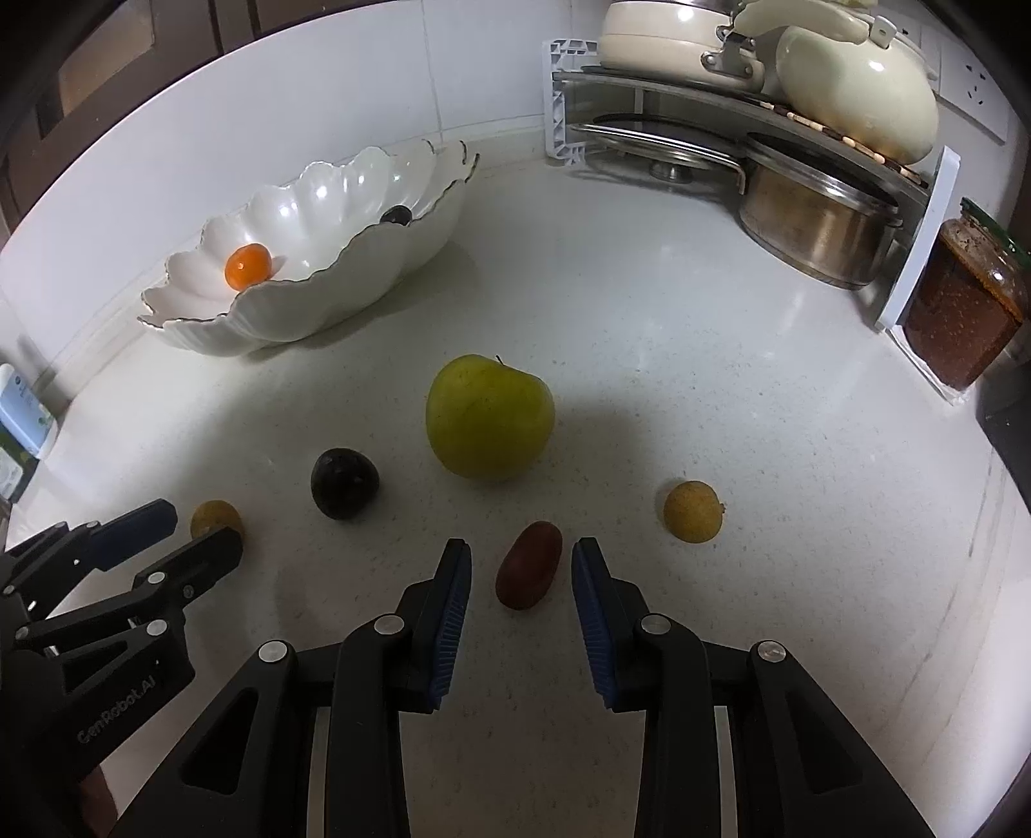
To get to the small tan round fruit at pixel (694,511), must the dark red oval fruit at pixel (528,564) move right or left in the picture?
right

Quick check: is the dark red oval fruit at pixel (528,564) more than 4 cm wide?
No.

